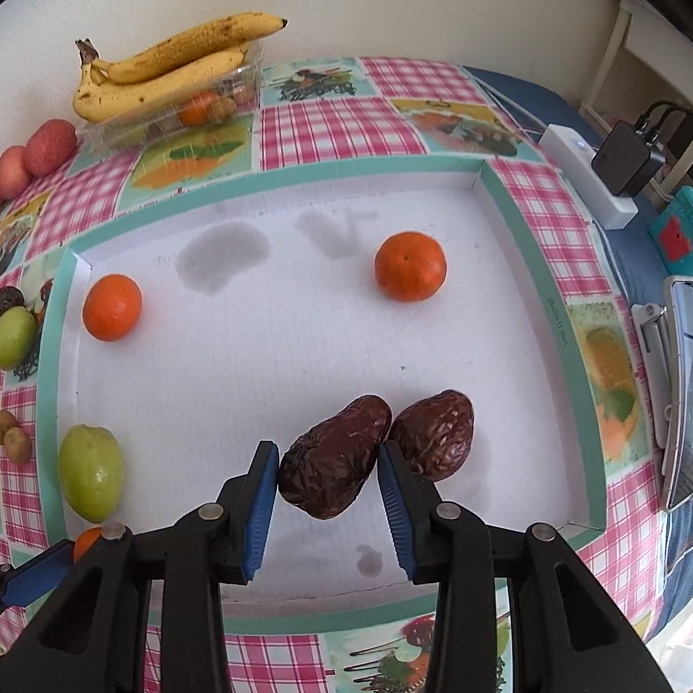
### Tell me if the wrinkled dark brown fruit at (324,470) would slide into a 4 cm opening without touching the sides.
yes

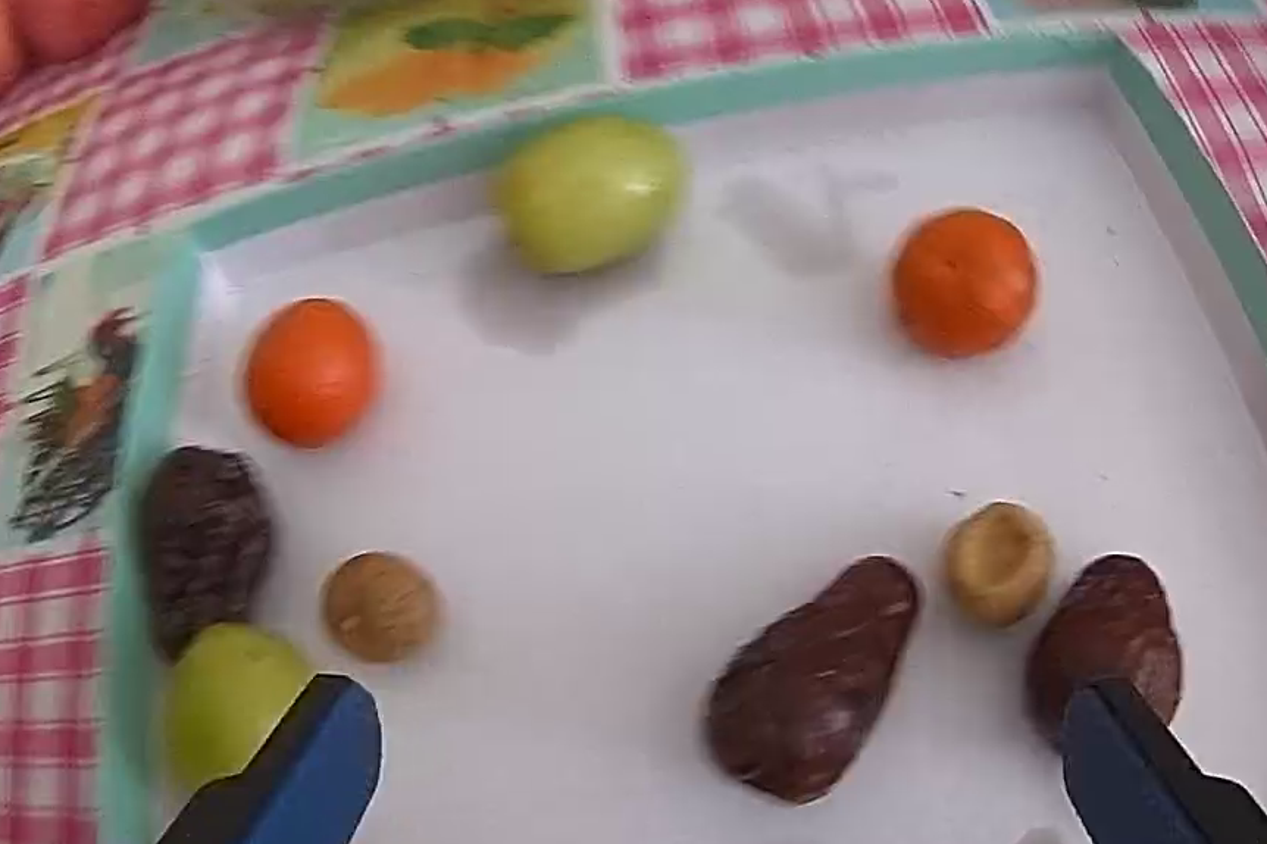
### Tell me if the green fruit at (591,193) would slide into a 9 cm opening without touching the sides.
yes

